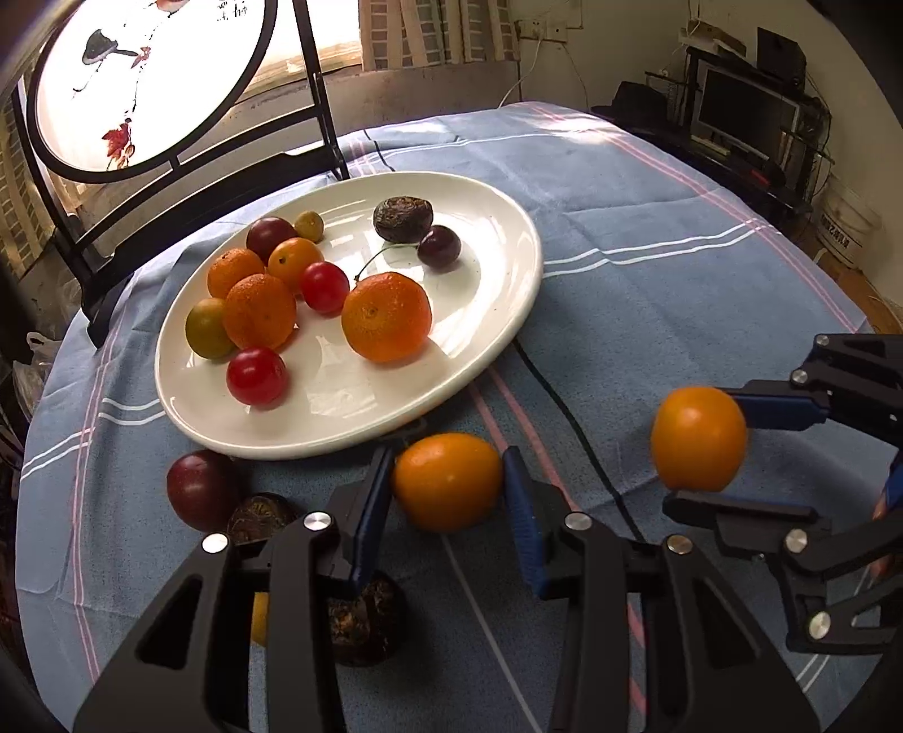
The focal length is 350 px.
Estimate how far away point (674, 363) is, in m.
0.163
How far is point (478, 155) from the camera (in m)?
0.363
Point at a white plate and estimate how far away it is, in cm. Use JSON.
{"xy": [497, 339], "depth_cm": 13.5}
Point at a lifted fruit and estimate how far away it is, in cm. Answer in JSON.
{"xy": [698, 438], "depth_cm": 8.3}
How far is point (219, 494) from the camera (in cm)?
11.7
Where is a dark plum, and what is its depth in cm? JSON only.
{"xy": [201, 488], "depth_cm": 11.4}
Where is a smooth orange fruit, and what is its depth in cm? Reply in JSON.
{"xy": [449, 480], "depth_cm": 10.5}
